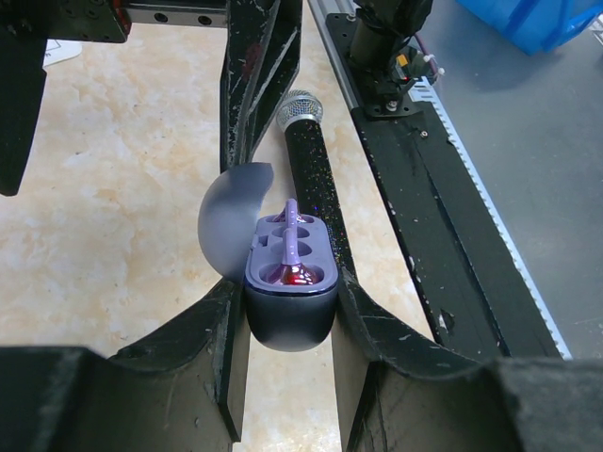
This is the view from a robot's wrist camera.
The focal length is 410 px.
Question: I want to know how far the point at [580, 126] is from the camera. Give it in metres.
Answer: 0.577

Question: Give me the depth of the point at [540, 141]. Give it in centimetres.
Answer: 54.3

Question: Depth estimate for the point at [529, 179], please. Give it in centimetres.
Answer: 50.3

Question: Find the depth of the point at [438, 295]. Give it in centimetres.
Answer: 39.9

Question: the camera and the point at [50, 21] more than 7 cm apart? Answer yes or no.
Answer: Yes

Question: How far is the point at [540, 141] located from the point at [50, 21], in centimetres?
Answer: 56.4

